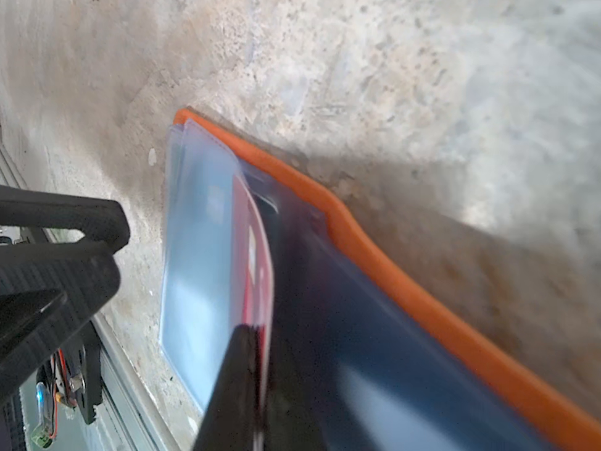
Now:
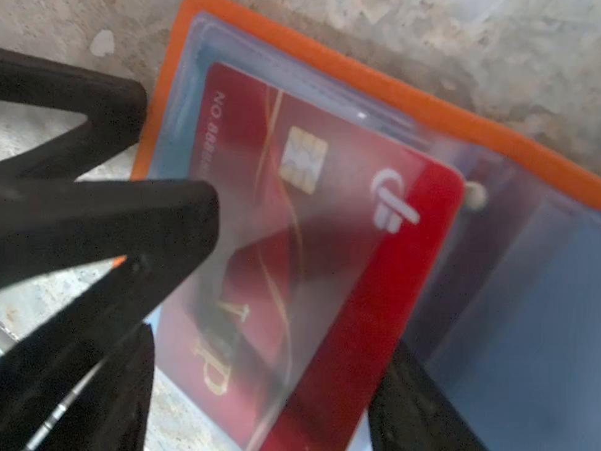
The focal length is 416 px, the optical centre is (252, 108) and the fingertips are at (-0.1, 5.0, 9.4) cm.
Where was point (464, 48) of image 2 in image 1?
[295, 134]
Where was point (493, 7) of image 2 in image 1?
[301, 102]
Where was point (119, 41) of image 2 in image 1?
[157, 154]
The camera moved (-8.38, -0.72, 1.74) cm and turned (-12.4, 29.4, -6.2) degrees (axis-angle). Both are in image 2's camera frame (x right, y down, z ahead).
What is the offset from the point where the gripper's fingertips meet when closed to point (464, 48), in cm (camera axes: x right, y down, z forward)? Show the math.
In image 1: (295, 134)
Lens distortion: small
Without the rotation = (295, 134) rotated by (12.4, -29.4, 6.2) degrees = (72, 32)
Shift in x = 72 − 464 = -392 px
Pixels from centre = 72 − 252 = -180 px
Depth = (focal length × move right − pixels from centre × move ahead) / shift = (416 × (-8.38) − (-180) × 1.74) / (-392) = (-3486.08 − (-313.2)) / (-392) = -3172.88 / (-392) = 8.1 cm
Right of the camera = (x − centre x) × depth / focal length = (464 − 252) × 8.1 / 416 = 4.1 cm
Down from the camera = (y − centre y) × depth / focal length = (48 − 108) × 8.1 / 416 = -1.2 cm
From the fingertips = (right, down, depth) − fingertips = (4.1, -1.2, 8.1) − (-0.1, 5.0, 9.4) = (4.2, -6.2, -1.3) cm
If I closed now, would that point be between the fingertips? no
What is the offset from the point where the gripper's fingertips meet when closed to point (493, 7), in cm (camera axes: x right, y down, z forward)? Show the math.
In image 1: (301, 102)
Lens distortion: small
Without the rotation = (301, 102) rotated by (12.4, -29.4, 6.2) degrees = (82, -2)
Shift in x = 82 − 493 = -411 px
Pixels from centre = 82 − 252 = -170 px
Depth = (focal length × move right − pixels from centre × move ahead) / shift = (416 × (-8.38) − (-170) × 1.74) / (-411) = (-3486.08 − (-295.8)) / (-411) = -3190.28 / (-411) = 7.8 cm
Right of the camera = (x − centre x) × depth / focal length = (493 − 252) × 7.8 / 416 = 4.5 cm
Down from the camera = (y − centre y) × depth / focal length = (7 − 108) × 7.8 / 416 = -1.9 cm
From the fingertips = (right, down, depth) − fingertips = (4.5, -1.9, 7.8) − (-0.1, 5.0, 9.4) = (4.6, -6.9, -1.6) cm
If I closed now, would that point be between the fingertips? no
